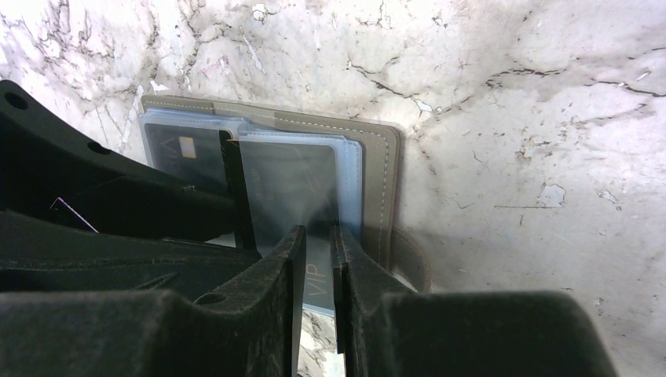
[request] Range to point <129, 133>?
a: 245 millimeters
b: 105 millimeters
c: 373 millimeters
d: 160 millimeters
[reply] a
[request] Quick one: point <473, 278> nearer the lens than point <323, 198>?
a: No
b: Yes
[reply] b
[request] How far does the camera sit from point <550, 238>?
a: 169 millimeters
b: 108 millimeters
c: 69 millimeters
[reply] b
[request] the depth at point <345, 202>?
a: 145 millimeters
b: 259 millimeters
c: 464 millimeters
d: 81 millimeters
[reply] a
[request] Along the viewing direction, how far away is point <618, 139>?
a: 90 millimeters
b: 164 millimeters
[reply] a
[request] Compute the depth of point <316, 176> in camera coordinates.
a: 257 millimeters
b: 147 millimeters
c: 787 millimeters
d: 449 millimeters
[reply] b
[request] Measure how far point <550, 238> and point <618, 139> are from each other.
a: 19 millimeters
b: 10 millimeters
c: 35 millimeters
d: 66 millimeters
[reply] c
